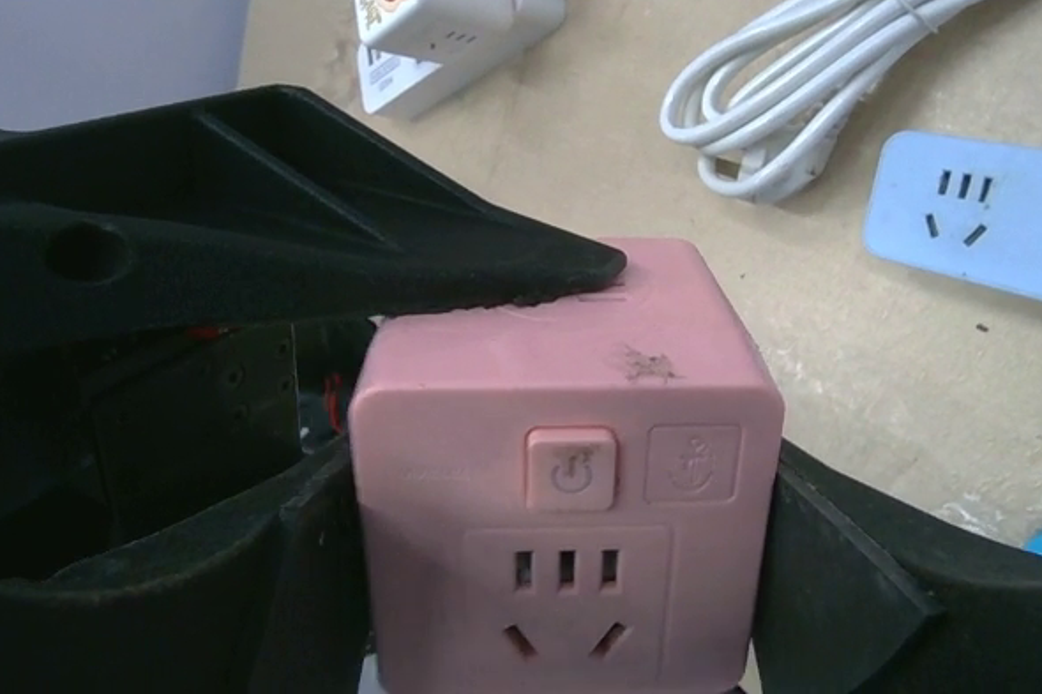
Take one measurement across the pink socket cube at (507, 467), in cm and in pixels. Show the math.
True size ≈ 5.3 cm
Endpoints: (355, 467), (774, 467)
Size in pixels = 774 − 355 = 419 px
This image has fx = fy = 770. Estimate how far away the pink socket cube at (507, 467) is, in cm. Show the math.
Distance from the camera = focal length × true size ÷ size in pixels = 770 × 5.3 ÷ 419 = 9.7 cm
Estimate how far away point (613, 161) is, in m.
0.383
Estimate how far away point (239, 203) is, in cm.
13.4
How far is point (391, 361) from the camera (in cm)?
10.0
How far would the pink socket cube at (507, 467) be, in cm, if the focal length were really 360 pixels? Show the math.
Distance from the camera = focal length × true size ÷ size in pixels = 360 × 5.3 ÷ 419 = 4.6 cm
